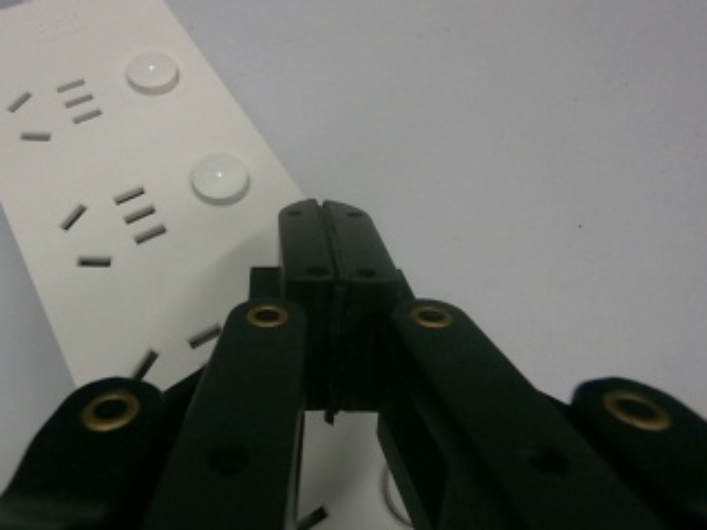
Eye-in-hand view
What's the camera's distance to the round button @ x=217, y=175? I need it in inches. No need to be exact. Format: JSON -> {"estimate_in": 5}
